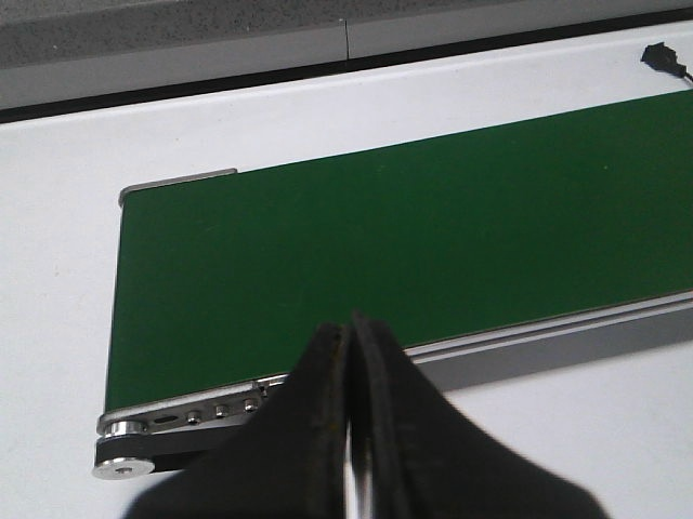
- The spot at pixel (552, 120): less than 8 in from camera?
= No
- Which is the far one, the spot at pixel (653, 221) or the spot at pixel (426, 110)?
= spot at pixel (426, 110)
- Distance from camera to the spot at pixel (428, 38): does it exceed 40 in?
= No
- What depth would a depth sensor at the camera report for the spot at pixel (17, 96)? In inches, please.
= 20
- How far is the spot at pixel (342, 205) from where the picture was taken? In inches, please.
= 13
- what depth is the spot at pixel (532, 387) at
In inches, please.
= 13
